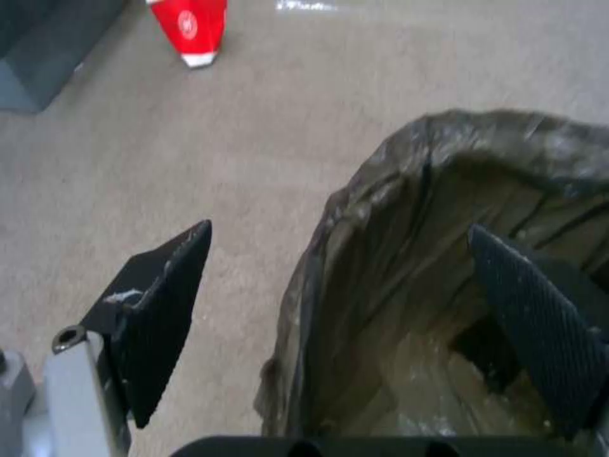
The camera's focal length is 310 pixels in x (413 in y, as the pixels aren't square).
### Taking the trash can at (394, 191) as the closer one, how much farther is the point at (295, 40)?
47.6 centimeters

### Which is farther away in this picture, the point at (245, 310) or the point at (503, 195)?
the point at (245, 310)

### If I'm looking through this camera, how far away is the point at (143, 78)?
60.5 centimeters

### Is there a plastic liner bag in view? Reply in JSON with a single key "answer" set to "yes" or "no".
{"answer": "yes"}

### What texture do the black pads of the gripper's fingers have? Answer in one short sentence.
The black finger pads have a finely ridged texture.

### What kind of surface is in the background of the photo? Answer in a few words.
A plain greyish-beige floor

